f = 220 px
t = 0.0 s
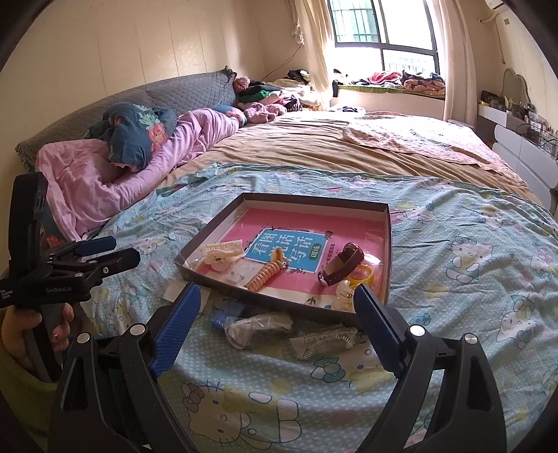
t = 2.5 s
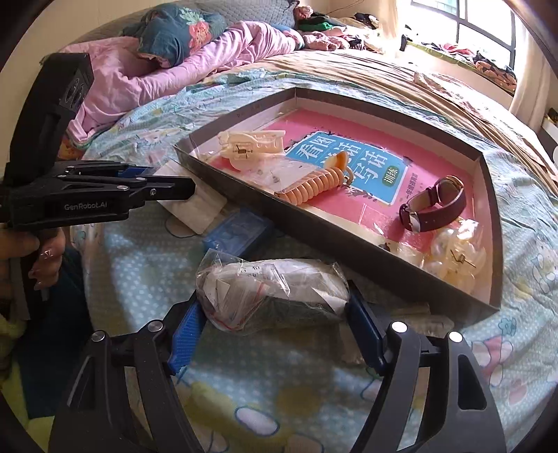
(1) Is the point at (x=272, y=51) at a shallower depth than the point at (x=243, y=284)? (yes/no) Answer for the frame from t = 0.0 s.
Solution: No.
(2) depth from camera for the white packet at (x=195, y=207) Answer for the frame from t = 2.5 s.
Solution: Approx. 6.6 in.
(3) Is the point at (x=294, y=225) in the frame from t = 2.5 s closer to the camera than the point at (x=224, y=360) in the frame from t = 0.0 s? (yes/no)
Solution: Yes.
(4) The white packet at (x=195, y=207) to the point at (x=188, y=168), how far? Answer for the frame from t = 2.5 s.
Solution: Approx. 2.1 in.
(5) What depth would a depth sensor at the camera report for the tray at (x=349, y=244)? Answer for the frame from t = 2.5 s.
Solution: Approx. 4.5 in.
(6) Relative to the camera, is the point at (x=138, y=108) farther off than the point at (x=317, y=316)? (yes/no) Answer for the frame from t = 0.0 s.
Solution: Yes.
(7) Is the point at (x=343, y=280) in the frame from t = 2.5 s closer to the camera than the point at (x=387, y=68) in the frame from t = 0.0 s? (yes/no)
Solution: Yes.
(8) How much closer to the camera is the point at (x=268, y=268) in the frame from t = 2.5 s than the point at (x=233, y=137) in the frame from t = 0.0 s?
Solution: 44.2 in.
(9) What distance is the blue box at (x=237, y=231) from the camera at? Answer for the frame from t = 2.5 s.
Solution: Approx. 5.4 in.
